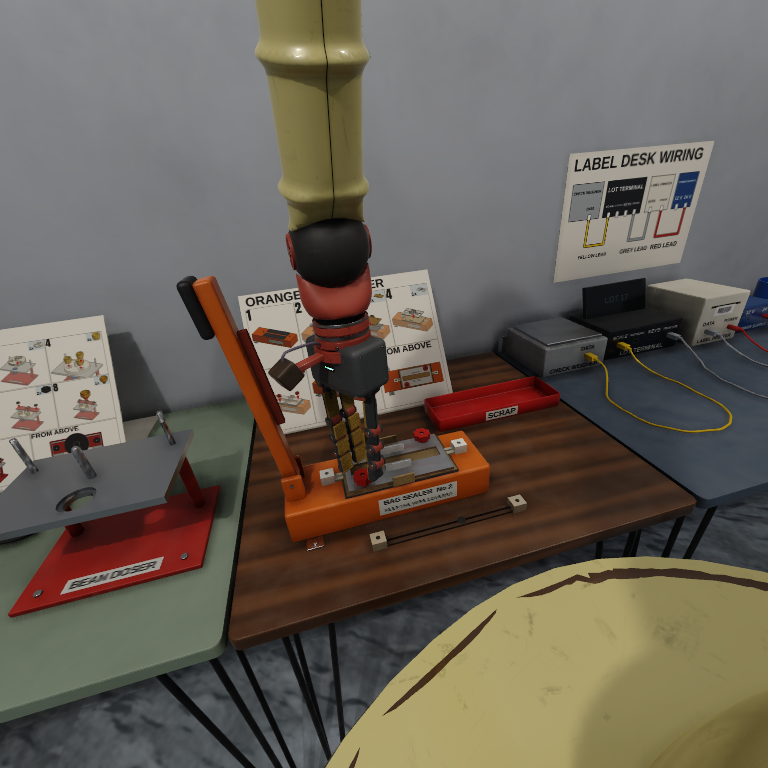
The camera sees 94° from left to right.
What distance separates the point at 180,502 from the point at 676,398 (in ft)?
3.173

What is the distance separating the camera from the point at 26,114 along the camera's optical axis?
0.607m

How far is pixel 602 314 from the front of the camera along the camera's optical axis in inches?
38.34

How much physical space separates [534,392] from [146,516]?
0.778 metres

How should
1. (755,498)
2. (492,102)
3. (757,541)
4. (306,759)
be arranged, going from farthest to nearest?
(755,498), (757,541), (306,759), (492,102)

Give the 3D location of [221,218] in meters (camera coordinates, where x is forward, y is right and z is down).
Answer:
(0.738, -0.334, -0.341)

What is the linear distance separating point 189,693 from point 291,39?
4.602ft

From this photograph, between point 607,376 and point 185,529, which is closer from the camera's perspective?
point 185,529

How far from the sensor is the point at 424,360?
2.655ft

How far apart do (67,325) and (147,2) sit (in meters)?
0.570

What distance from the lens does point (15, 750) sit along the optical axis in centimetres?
91.7

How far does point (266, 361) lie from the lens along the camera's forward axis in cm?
75.4

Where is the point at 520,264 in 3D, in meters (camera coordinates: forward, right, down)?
(0.941, 0.358, -0.313)

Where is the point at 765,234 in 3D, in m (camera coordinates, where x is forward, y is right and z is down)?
(1.088, 1.157, -0.453)

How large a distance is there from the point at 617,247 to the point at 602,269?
0.065 meters

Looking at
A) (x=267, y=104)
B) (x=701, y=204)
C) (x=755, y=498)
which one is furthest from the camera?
(x=755, y=498)

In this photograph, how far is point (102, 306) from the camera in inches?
29.79

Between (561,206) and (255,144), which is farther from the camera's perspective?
(561,206)

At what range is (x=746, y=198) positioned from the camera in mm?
1016

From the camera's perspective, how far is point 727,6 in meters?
0.789

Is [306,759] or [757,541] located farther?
[757,541]

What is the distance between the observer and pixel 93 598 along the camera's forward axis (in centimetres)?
46.4

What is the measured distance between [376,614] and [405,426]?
0.754 meters
